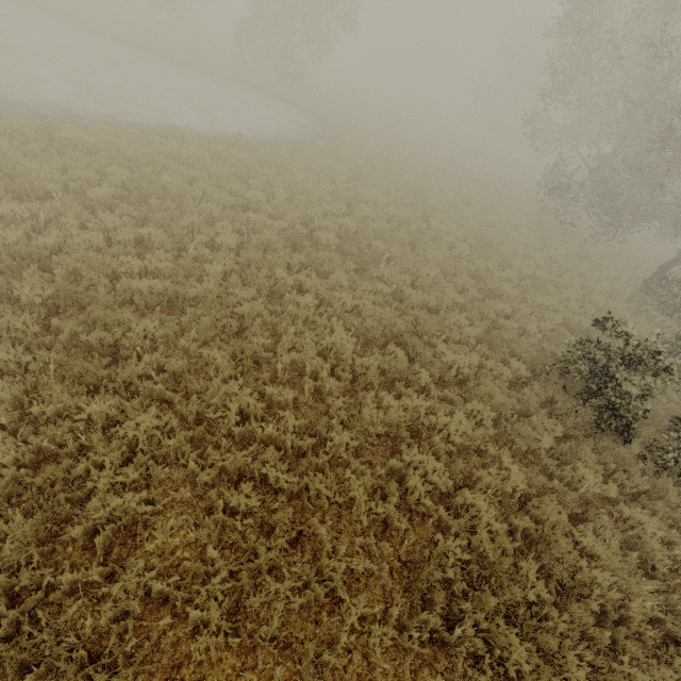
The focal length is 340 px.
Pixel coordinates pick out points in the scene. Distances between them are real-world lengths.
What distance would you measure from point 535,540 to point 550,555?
25 centimetres

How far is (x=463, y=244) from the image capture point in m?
13.5

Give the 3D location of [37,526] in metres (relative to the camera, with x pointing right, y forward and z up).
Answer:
(-3.37, 3.79, -2.07)

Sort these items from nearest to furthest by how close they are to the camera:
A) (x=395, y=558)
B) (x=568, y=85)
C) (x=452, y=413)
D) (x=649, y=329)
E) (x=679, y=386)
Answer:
(x=395, y=558) → (x=452, y=413) → (x=679, y=386) → (x=649, y=329) → (x=568, y=85)

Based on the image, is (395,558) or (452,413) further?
(452,413)

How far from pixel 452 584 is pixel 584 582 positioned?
2.09 metres

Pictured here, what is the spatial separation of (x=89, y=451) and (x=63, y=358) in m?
1.80

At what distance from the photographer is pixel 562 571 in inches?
196

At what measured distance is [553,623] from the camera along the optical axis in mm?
4355

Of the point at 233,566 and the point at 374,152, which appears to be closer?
the point at 233,566

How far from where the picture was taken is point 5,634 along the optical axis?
3.09m

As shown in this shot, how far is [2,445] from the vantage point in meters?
3.92

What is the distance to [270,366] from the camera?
6543 millimetres

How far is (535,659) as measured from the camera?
395 centimetres

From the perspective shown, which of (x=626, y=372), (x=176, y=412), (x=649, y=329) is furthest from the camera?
(x=649, y=329)

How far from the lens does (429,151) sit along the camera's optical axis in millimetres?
25547

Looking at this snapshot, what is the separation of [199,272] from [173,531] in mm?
5389

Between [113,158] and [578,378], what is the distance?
13.4m

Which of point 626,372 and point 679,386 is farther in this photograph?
point 679,386

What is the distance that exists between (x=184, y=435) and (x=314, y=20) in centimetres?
3166

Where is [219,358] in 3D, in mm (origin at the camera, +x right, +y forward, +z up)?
(-2066, 5824, -300)

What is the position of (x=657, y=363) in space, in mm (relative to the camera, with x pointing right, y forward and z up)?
(6439, 6926, -465)

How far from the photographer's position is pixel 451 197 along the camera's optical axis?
18719 mm
